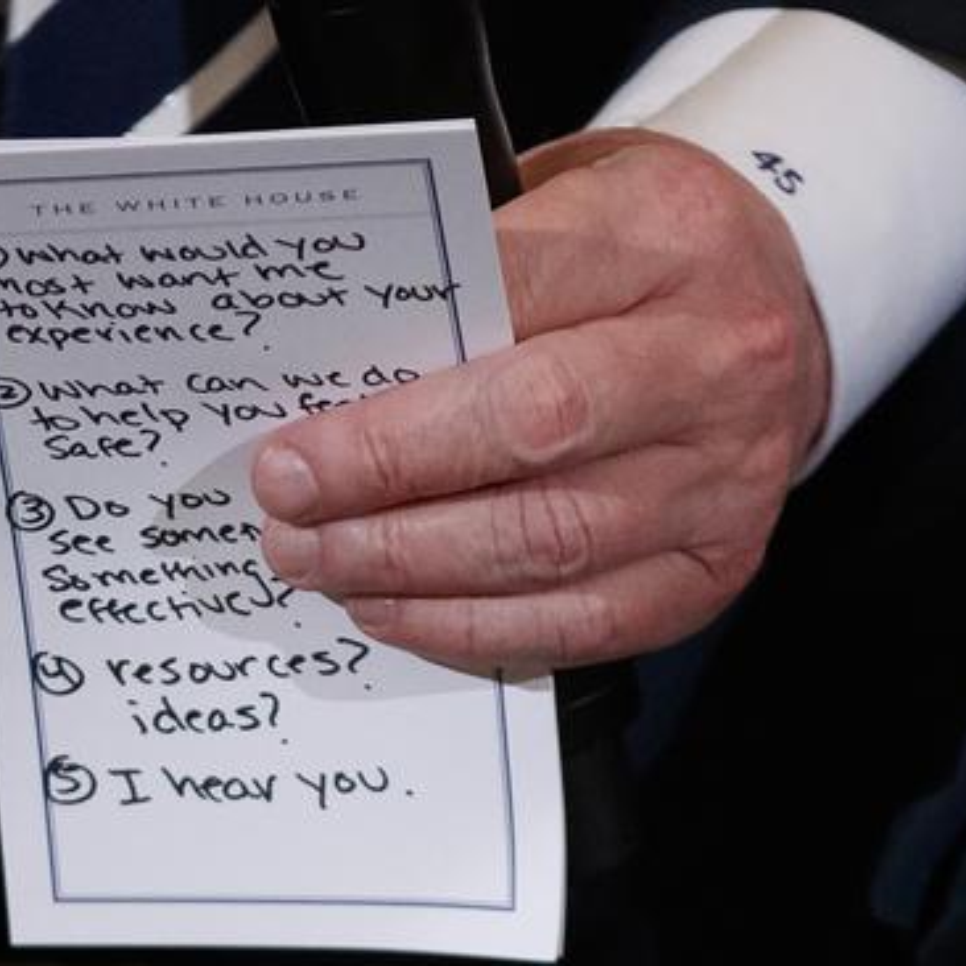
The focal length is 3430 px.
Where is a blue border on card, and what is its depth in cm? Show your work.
Pixel: (22, 566)
Opposite edges: (128, 175), (312, 903)
Apparent span = sqrt((312 - 128)^2 + (903 - 175)^2) = 751 px
Real span ≈ 13.0 cm
Depth = focal length * real span / apparent span = 3430 * 13.0 / 751 = 59.4 cm
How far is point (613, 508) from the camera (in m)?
0.587
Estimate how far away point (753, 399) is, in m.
0.609
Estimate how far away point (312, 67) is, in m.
0.556
